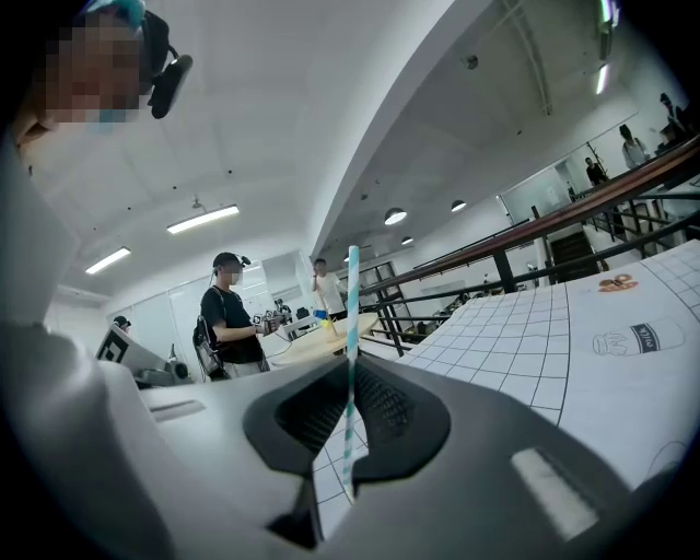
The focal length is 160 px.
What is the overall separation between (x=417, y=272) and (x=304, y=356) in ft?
3.253

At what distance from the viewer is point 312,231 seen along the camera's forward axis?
315.7cm

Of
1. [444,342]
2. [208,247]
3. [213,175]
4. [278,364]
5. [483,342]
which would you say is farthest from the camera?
[208,247]

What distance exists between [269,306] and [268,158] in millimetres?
2860

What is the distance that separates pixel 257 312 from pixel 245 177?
2643mm

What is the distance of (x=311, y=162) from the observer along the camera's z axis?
219.5 centimetres

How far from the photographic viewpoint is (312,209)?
2776 millimetres

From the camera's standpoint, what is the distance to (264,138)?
6.533ft

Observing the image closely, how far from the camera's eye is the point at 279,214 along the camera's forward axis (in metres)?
3.540

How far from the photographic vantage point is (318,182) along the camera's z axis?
2.183 meters

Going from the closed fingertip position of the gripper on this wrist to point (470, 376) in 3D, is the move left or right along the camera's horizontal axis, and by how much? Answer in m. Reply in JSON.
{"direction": "right", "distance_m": 0.257}

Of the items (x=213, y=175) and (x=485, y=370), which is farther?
(x=213, y=175)

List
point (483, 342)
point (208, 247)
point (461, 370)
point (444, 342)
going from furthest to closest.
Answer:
point (208, 247) → point (444, 342) → point (483, 342) → point (461, 370)

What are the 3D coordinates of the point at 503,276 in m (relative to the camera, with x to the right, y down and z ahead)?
(0.764, 0.004, 0.663)

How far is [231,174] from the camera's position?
228.2cm

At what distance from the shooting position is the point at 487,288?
77.8 cm

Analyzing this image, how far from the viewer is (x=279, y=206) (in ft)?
11.651

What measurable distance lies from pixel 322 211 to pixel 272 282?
2087 millimetres

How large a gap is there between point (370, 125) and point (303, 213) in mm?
2676

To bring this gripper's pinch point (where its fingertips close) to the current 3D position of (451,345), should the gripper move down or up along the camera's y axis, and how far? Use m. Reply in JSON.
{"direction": "down", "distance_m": 0.156}

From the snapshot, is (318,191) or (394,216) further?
(394,216)

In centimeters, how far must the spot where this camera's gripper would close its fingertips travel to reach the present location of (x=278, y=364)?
113.6

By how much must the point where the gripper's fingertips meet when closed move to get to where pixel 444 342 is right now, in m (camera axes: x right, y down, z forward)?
(0.298, 0.160, 0.355)

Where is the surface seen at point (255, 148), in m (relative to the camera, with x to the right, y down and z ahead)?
(-1.583, -2.082, 2.078)

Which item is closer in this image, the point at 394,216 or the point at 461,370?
the point at 461,370

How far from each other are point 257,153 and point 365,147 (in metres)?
2.151

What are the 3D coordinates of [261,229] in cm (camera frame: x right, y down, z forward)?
(-200.7, -102.9, 334.3)
